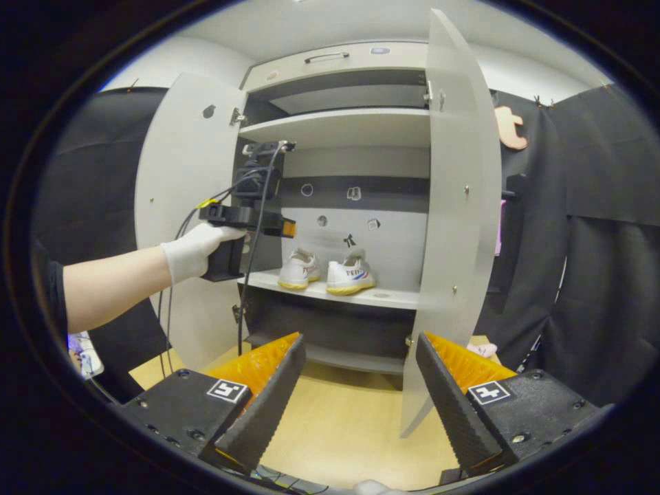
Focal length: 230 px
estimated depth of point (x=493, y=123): 10.4 centimeters
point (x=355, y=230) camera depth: 70.5 centimeters
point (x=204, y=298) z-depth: 44.4 centimeters
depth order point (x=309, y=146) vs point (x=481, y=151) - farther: point (x=309, y=146)
